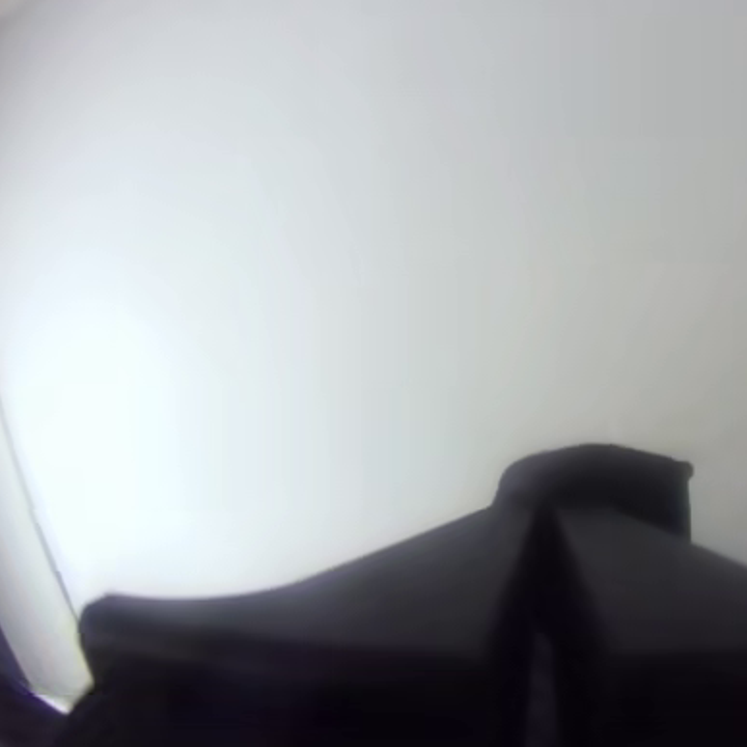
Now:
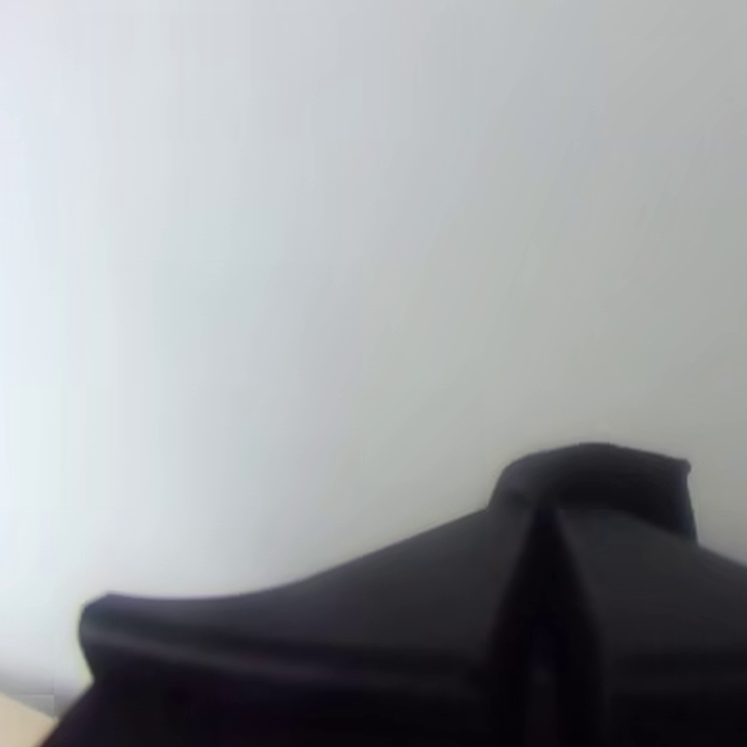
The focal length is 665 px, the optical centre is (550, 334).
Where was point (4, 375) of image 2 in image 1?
[191, 483]
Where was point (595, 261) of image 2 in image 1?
[697, 442]
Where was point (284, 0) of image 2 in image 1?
[444, 225]
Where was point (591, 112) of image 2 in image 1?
[696, 338]
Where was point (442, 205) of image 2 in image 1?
[586, 400]
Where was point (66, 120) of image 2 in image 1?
[242, 291]
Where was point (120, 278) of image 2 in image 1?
[312, 427]
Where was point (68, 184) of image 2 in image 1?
[252, 345]
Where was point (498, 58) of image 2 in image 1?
[626, 293]
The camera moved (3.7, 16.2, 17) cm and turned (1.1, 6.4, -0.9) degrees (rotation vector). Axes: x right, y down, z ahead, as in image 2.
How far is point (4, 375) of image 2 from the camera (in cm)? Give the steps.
Same point in image 1: (191, 483)
Lens distortion: too large to triangulate
Estimated depth: about 55.3 cm
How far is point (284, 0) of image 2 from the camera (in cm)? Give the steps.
Same point in image 1: (444, 225)
Lens distortion: too large to triangulate
Estimated depth: about 43.2 cm
